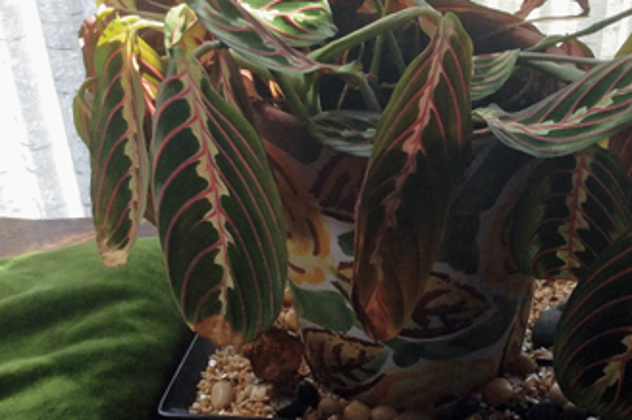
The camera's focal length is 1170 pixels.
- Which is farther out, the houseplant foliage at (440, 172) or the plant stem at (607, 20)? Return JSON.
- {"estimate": "plant stem"}
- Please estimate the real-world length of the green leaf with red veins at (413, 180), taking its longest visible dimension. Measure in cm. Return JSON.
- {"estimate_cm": 13.3}
